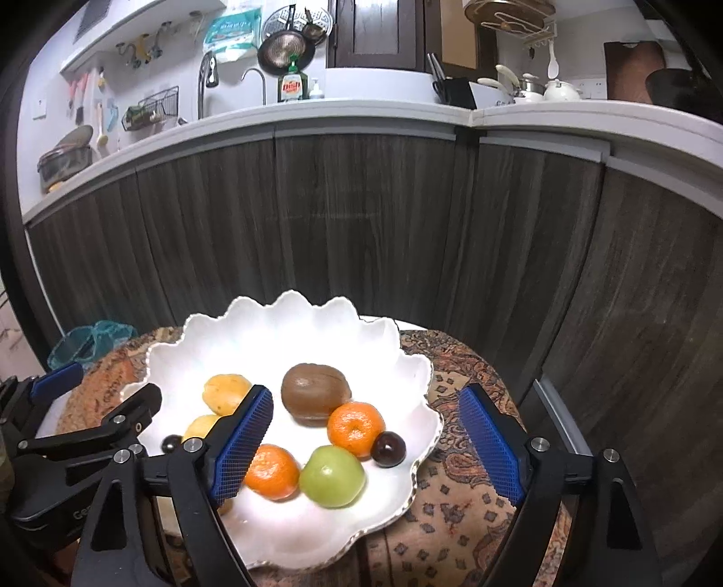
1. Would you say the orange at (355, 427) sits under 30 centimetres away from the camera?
yes
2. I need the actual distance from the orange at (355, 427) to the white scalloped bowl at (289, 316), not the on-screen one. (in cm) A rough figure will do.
16
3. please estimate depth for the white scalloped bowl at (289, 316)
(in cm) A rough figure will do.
32
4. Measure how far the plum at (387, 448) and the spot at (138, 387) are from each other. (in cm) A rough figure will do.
24
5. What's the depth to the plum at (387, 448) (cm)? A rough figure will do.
19
